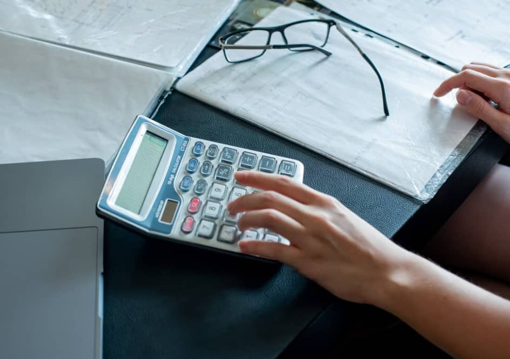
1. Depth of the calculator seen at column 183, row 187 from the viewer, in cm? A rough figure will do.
~61 cm
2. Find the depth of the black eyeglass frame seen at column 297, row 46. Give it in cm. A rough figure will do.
~76 cm
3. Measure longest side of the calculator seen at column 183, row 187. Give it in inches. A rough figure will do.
~6 in
